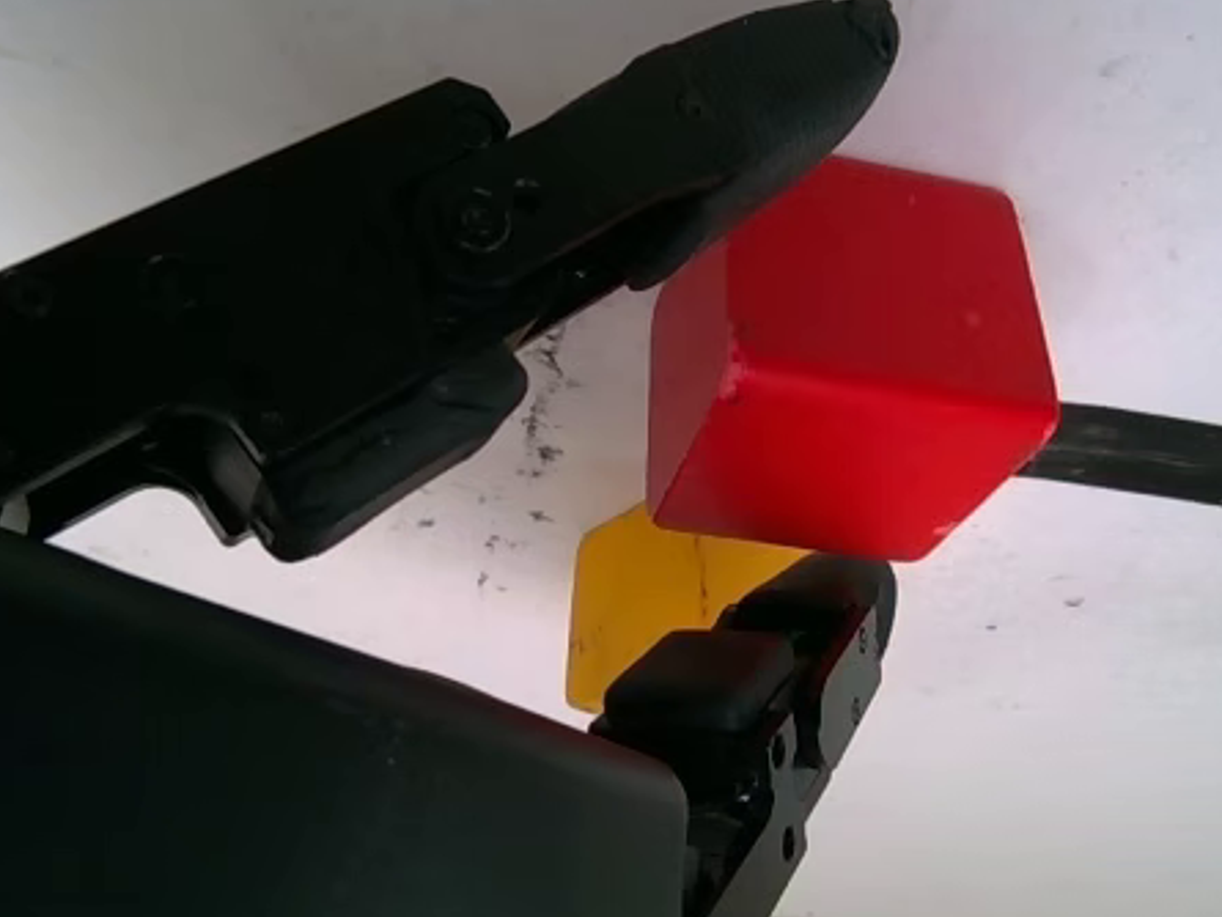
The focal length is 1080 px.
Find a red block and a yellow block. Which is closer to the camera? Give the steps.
Red block: pixel (849, 358), depth ~ 14.5 cm
Yellow block: pixel (649, 583), depth ~ 25.0 cm
Compare the depths: 14.5 < 25.0
Closer: red block
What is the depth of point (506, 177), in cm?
9.0
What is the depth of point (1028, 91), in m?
0.157
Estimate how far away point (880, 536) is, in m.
0.176
